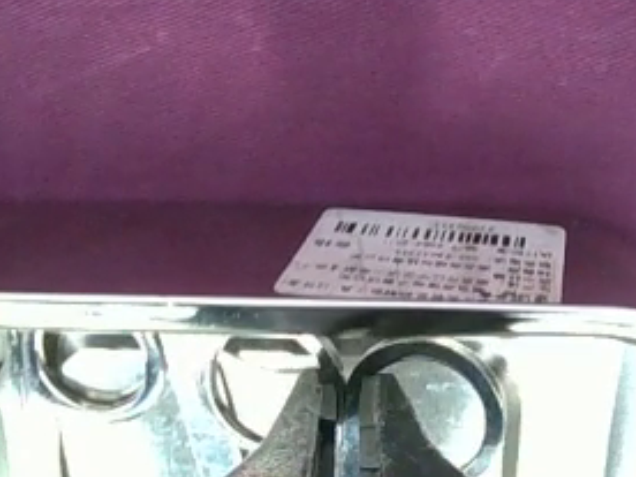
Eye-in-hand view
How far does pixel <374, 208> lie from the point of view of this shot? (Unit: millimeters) about 153 mm
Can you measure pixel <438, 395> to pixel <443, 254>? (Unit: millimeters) about 41 mm
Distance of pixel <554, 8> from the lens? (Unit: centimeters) about 13.5 cm
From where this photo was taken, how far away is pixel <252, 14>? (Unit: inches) about 5.5 in
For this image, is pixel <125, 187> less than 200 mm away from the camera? yes
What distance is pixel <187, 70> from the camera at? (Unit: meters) about 0.146 m
